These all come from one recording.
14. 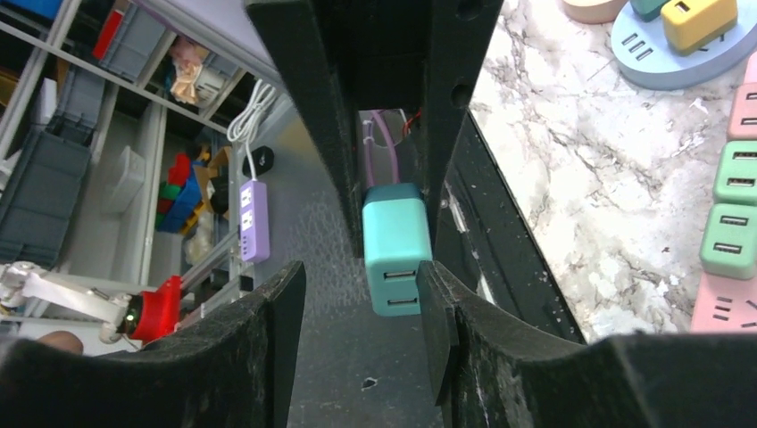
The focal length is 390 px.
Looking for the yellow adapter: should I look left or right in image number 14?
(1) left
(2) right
2
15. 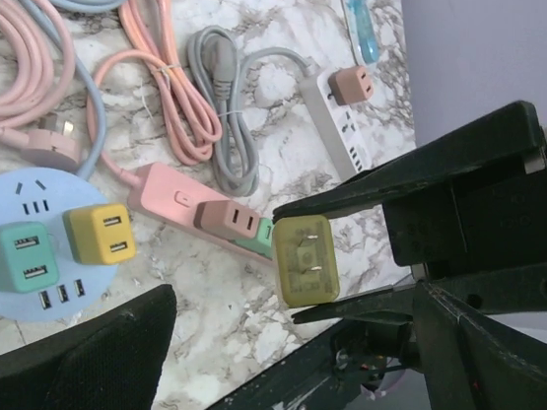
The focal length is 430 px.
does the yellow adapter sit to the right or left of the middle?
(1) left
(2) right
1
